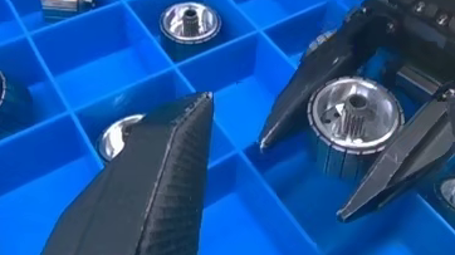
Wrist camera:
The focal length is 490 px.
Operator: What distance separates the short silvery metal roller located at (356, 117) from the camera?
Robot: Roughly 18 centimetres.
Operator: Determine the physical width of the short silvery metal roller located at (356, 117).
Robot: About 3 centimetres.
